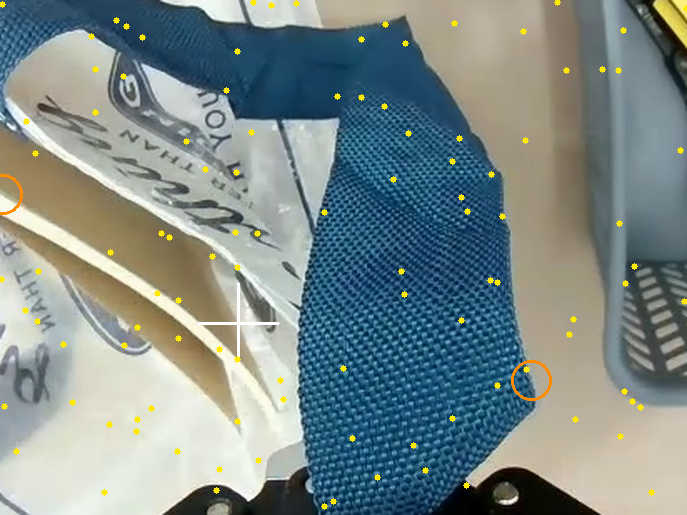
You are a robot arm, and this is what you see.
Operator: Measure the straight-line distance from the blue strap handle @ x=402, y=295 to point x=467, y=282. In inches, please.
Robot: 0.5 in.
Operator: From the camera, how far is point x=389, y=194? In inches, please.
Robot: 4.8 in.
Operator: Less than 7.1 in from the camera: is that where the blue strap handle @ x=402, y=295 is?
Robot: Yes.
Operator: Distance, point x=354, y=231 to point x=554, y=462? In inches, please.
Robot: 12.0 in.
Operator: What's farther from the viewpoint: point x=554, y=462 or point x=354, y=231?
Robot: Point x=554, y=462.
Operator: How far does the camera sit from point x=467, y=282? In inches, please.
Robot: 4.5 in.
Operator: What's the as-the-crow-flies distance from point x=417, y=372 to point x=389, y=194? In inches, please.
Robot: 1.5 in.
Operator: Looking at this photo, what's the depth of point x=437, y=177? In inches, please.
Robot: 4.9 in.
